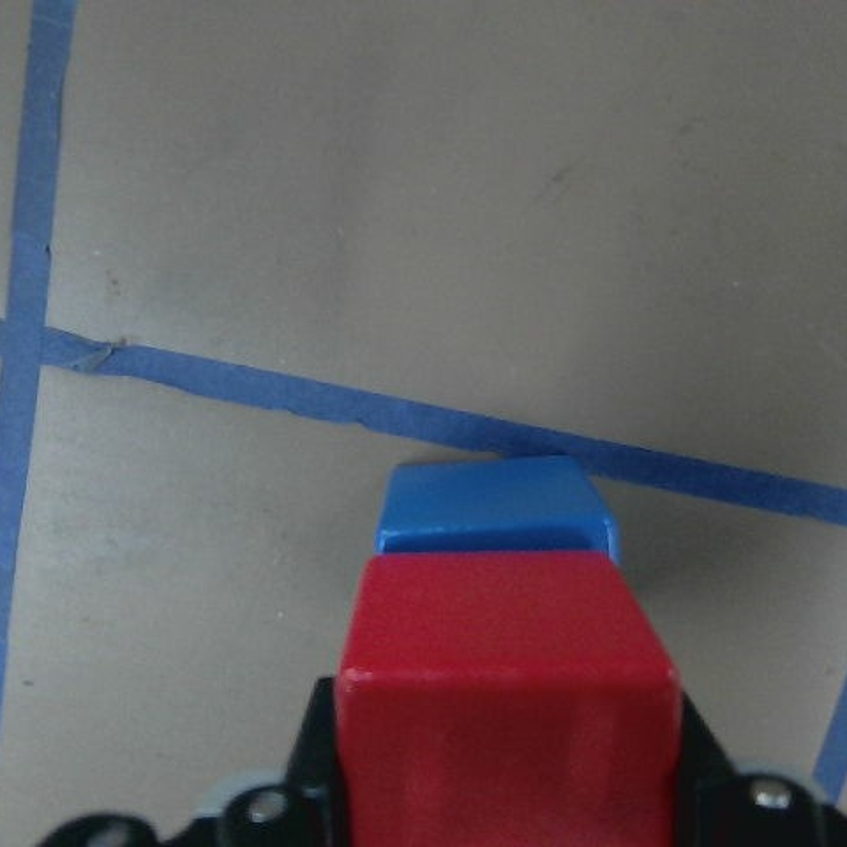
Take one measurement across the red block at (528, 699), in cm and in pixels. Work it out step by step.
Real size ~ 5.0 cm
Endpoints: (337, 699), (680, 699)
Size in the image = 680 - 337 = 343 px
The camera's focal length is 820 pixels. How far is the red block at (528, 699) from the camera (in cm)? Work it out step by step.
Distance = focal length * real size / size in the image = 820 * 5.0 / 343 = 12.0 cm
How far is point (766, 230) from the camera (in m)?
0.201
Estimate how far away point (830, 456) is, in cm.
21.3
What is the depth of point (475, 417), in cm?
21.1
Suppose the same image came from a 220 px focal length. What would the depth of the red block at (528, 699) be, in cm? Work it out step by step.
Distance = focal length * real size / size in the image = 220 * 5.0 / 343 = 3.2 cm
